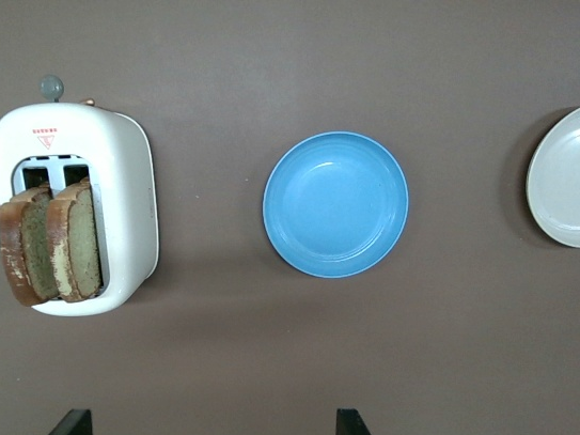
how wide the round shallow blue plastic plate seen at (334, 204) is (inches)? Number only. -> 7.8
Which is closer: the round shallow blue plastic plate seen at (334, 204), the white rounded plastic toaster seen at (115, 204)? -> white rounded plastic toaster
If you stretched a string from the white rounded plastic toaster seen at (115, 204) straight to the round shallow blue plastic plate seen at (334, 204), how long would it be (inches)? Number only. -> 11.9
